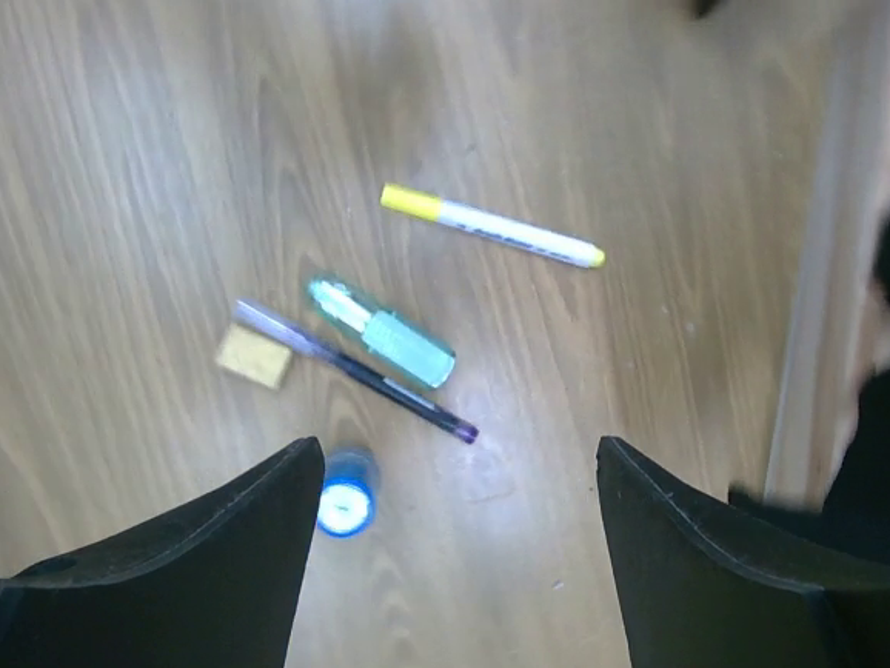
<question>Does the pale green marker at (390, 334) lie more than 260 millimeters away from the gripper's fingertips in a direct line? Answer yes or no.</question>
<answer>no</answer>
<question>Horizontally in the image, which side of the yellow marker at (550, 245) is the gripper on?</question>
<answer>left</answer>
<question>Does a forward translation of 100 millimeters leave the gripper's fingertips short of the point level with the yellow marker at (550, 245)? Answer yes or no.</question>
<answer>yes</answer>
